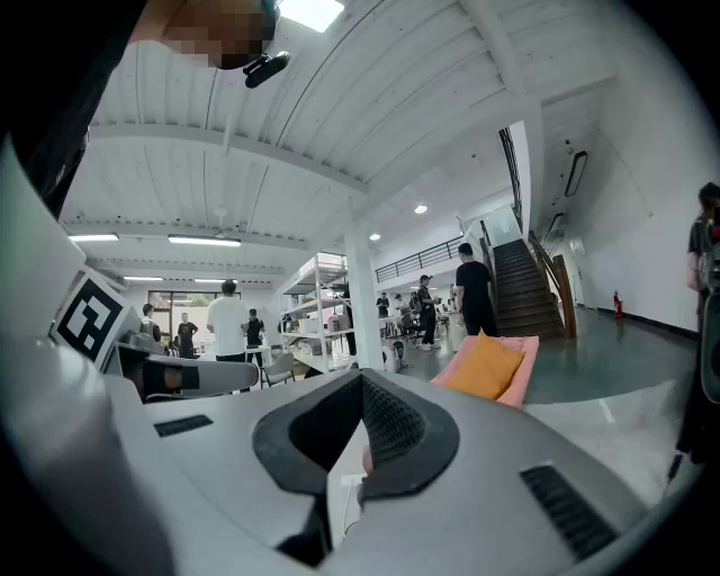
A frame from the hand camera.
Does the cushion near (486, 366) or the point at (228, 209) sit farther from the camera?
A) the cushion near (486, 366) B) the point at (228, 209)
B)
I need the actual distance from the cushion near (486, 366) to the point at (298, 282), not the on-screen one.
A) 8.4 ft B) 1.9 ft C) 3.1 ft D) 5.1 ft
A)
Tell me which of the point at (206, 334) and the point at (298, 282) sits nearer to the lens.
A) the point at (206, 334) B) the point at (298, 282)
B)
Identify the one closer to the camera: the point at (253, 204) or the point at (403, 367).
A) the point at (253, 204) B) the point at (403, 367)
A)
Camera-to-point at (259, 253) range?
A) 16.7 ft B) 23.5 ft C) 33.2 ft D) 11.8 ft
D)
